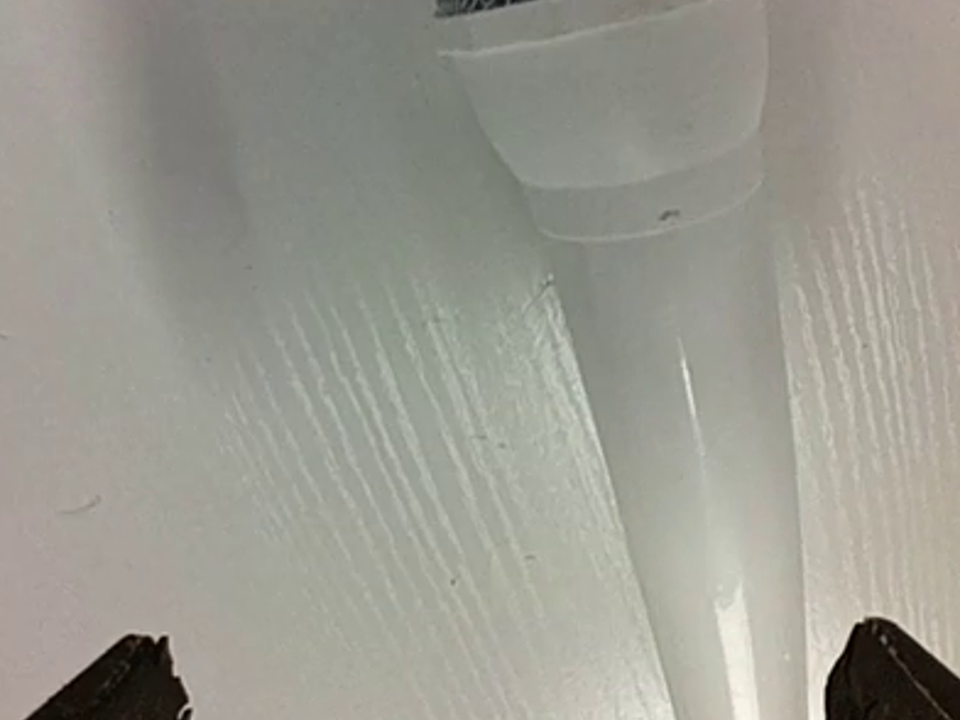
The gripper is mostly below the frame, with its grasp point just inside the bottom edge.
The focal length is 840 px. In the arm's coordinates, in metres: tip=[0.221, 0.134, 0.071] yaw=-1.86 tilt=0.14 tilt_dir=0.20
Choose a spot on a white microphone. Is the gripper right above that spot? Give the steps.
White microphone: pixel (637, 236)
Going straight down, the gripper lands at: (528, 392)
Offset right in the image ~ 0.017 m
Offset up in the image ~ 0.045 m
Image right, in the arm's axes = (cos(yaw), sin(yaw)) = (cos(-1.86), sin(-1.86)) = (-0.285, -0.958)
Image up, in the arm's axes = (-sin(yaw), cos(yaw)) = (0.958, -0.285)
Move = offset right * image right + offset up * image up = 0.017 * (-0.285, -0.958) + 0.045 * (0.958, -0.285) = (0.038, -0.029) m
New position = tip + move = (0.221, 0.134) + (0.038, -0.029) = (0.259, 0.105) m
Distance to move = sqrt(0.038**2 + (-0.029)**2) = 0.048 m
Lined up (within 0.02 m)? 0.048 >= 0.02, so no
